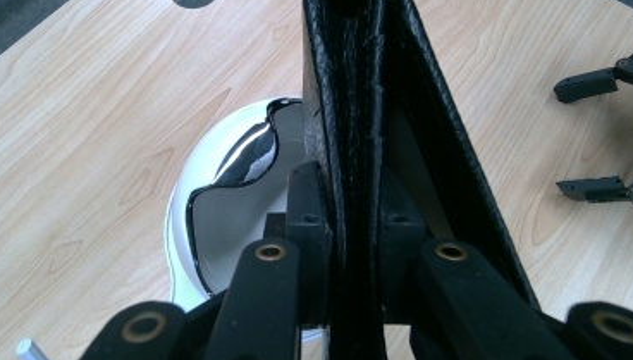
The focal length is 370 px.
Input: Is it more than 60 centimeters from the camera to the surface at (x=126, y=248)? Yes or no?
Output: no
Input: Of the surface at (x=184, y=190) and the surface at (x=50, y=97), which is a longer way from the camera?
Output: the surface at (x=50, y=97)
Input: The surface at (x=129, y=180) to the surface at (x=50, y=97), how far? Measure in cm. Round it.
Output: around 11 centimeters
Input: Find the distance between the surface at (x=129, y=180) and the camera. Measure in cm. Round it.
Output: around 29 centimeters
